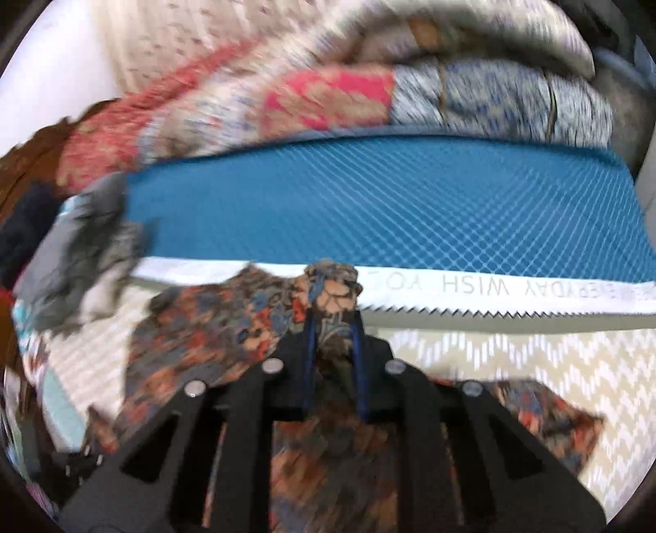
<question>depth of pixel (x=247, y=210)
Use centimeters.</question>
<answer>Around 33.5 cm</answer>
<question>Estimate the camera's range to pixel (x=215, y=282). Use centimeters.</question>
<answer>Around 27.8 cm</answer>
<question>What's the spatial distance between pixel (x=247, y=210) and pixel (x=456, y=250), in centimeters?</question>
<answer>Around 27.1 cm</answer>
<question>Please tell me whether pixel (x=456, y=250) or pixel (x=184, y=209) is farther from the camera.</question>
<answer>Pixel (x=184, y=209)</answer>
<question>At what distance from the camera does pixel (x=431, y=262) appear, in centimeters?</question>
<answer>Around 22.7 cm</answer>
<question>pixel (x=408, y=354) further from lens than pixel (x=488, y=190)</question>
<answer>No</answer>
